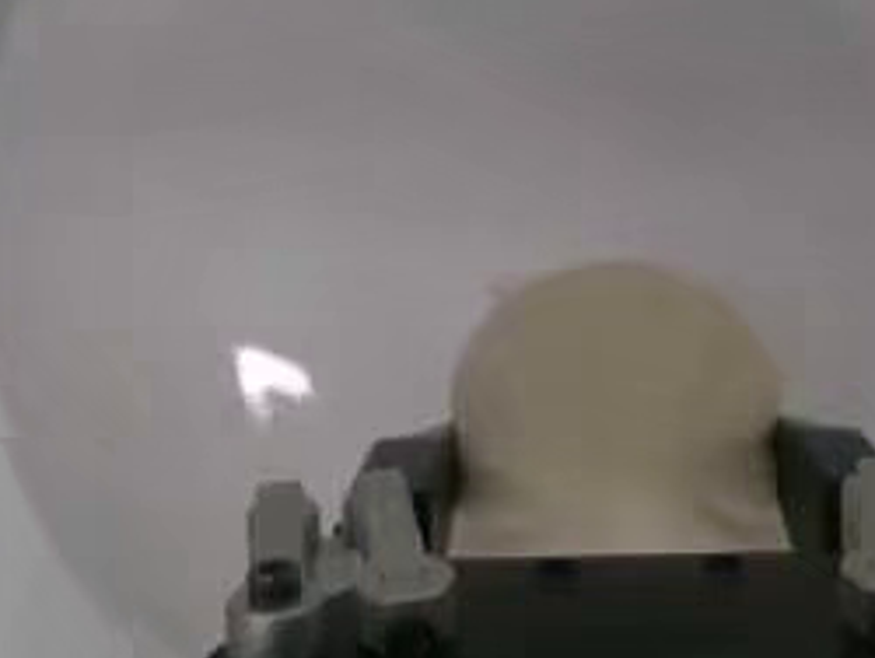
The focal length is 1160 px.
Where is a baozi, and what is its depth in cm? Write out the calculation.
Location: (617, 414)
Opposite edges: (449, 409), (778, 409)
Apparent size = 778 - 449 = 329 px
Physical size: about 6.5 cm
Distance from the camera = focal length * physical size / apparent size = 1160 * 6.5 / 329 = 22.9 cm
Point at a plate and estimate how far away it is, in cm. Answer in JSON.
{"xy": [166, 173], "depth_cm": 33.1}
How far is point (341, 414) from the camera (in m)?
0.342
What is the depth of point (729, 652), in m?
0.147
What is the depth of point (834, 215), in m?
0.350
